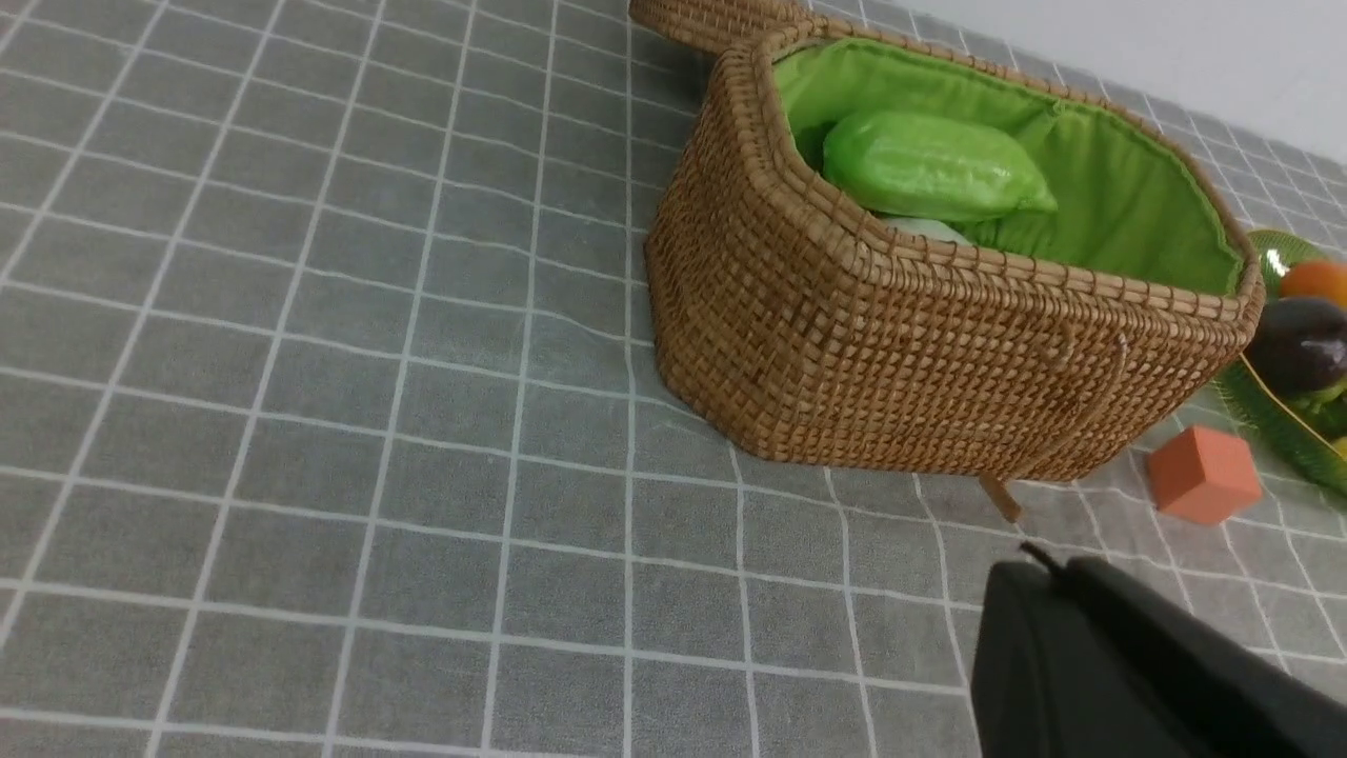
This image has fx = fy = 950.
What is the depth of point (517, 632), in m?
0.345
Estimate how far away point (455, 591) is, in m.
0.346
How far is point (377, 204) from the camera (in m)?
0.458
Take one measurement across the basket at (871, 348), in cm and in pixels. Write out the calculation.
Actual size ≈ 26.9 cm
Edge pixels: (665, 195), (1223, 367)
Apparent size = √((1223 - 665)² + (367 - 195)²) = 584 px
